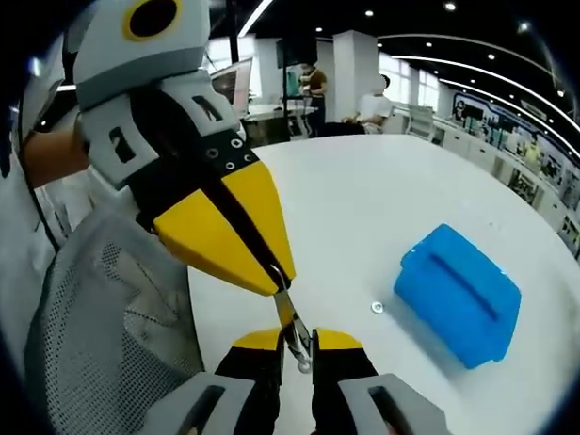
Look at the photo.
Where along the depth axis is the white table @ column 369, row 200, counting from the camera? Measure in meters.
About 0.366 meters.
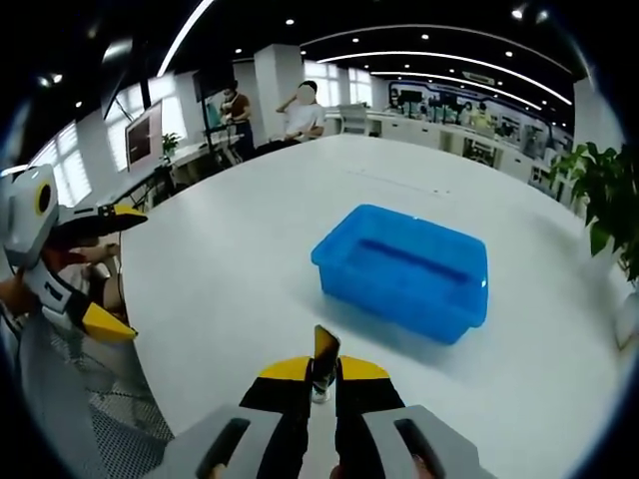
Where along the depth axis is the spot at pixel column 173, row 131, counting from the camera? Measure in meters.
About 2.711 meters.
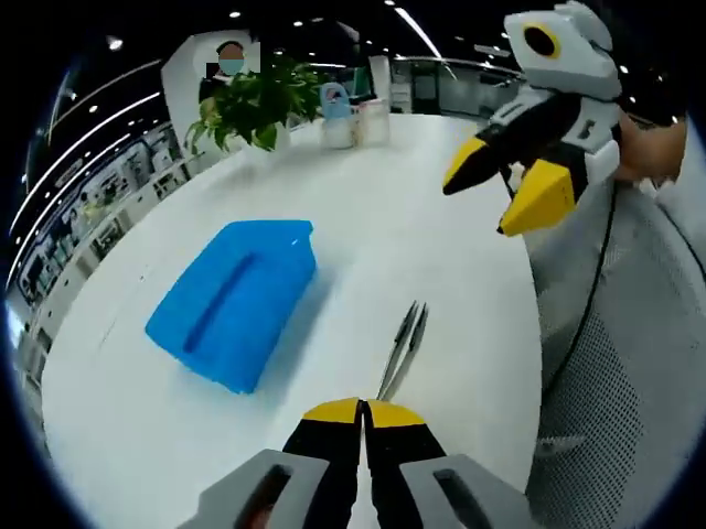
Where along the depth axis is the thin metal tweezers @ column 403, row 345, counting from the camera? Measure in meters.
About 0.181 meters.
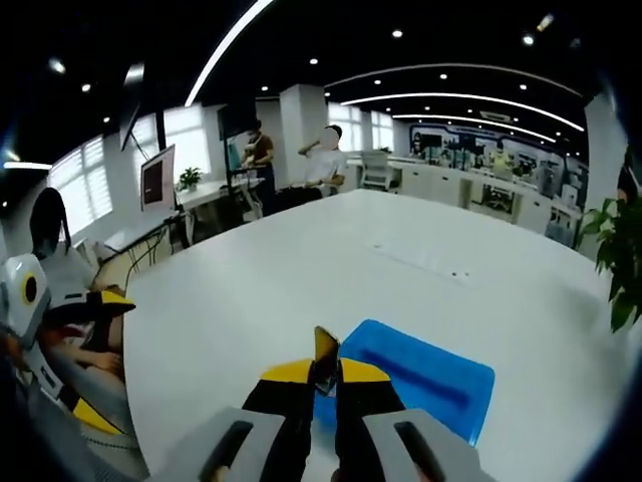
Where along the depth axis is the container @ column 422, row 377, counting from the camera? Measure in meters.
About 0.194 meters.
